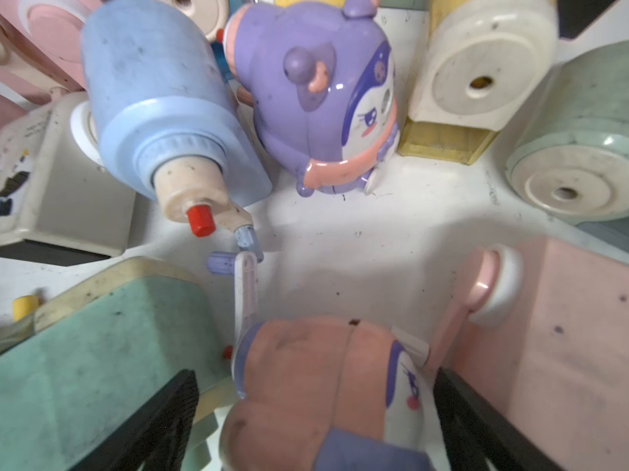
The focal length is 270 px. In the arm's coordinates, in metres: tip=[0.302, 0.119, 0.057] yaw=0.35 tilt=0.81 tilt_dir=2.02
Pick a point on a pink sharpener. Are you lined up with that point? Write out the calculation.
Pink sharpener: pixel (574, 347)
Where the gripper would land, going straight down: (318, 384)
Offset right in the picture ≈ 0.085 m
Offset up in the picture ≈ 0.013 m
Picture right, in the arm's axes = (cos(yaw), sin(yaw)) = (cos(0.35), sin(0.35)) = (0.939, 0.343)
Picture up, in the arm's axes = (-sin(yaw), cos(yaw)) = (-0.343, 0.939)
Move = offset right × picture right + offset up × picture up = 0.085 × (0.939, 0.343) + 0.013 × (-0.343, 0.939) = (0.075, 0.041) m
Target = tip + move = (0.302, 0.119) + (0.075, 0.041) = (0.377, 0.160) m
Distance to move = √(0.075² + 0.041²) = 0.085 m
Lined up (within 0.02 m)? 0.085 ≥ 0.02, so no
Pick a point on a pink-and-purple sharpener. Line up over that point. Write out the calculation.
Pink-and-purple sharpener: pixel (308, 367)
Where the gripper would land, going straight down: (318, 384)
Offset right in the picture ≈ -0.002 m
Offset up in the picture ≈ 0.006 m
Picture right, in the arm's axes = (cos(yaw), sin(yaw)) = (cos(0.35), sin(0.35)) = (0.939, 0.343)
Picture up, in the arm's axes = (-sin(yaw), cos(yaw)) = (-0.343, 0.939)
Move = offset right × picture right + offset up × picture up = -0.002 × (0.939, 0.343) + 0.006 × (-0.343, 0.939) = (-0.004, 0.005) m
Target = tip + move = (0.302, 0.119) + (-0.004, 0.005) = (0.298, 0.124) m
Distance to move = √((-0.004)² + 0.005²) = 0.006 m
Lined up already (within 0.02 m)? 0.006 < 0.02, so yes
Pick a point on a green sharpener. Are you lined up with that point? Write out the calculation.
Green sharpener: pixel (84, 358)
Where the gripper would land, going straight down: (318, 384)
Offset right in the picture ≈ -0.088 m
Offset up in the picture ≈ 0.007 m
Picture right, in the arm's axes = (cos(yaw), sin(yaw)) = (cos(0.35), sin(0.35)) = (0.939, 0.343)
Picture up, in the arm's axes = (-sin(yaw), cos(yaw)) = (-0.343, 0.939)
Move = offset right × picture right + offset up × picture up = -0.088 × (0.939, 0.343) + 0.007 × (-0.343, 0.939) = (-0.085, -0.024) m
Target = tip + move = (0.302, 0.119) + (-0.085, -0.024) = (0.217, 0.095) m
Distance to move = √((-0.085)² + (-0.024)²) = 0.088 m
Lined up (within 0.02 m)? 0.088 ≥ 0.02, so no
